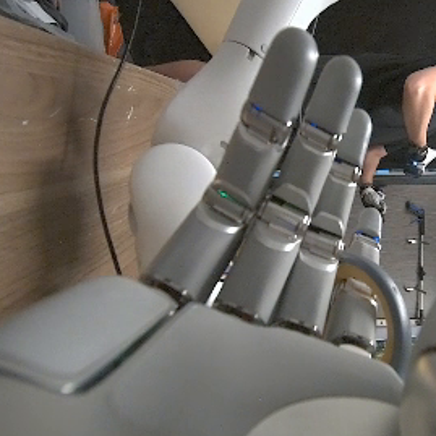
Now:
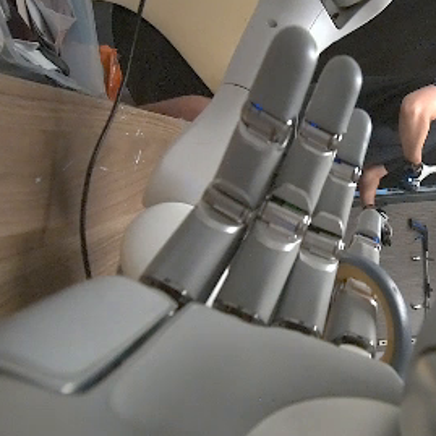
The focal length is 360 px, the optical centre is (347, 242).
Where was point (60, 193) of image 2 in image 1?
[47, 139]
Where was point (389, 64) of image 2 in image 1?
[393, 39]
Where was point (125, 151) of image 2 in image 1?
[116, 105]
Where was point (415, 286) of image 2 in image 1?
[409, 268]
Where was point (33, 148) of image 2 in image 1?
[19, 90]
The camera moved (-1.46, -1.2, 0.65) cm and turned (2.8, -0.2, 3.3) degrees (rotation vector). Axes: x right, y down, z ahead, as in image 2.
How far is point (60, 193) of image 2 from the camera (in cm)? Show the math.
Same point in image 1: (47, 139)
Lens distortion: small, but non-square pixels can throw off triangulation
Depth by eye ≈ 27.7 cm
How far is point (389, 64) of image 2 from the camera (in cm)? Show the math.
Same point in image 1: (393, 39)
Lens distortion: small, but non-square pixels can throw off triangulation
Depth by eye ≈ 196.3 cm
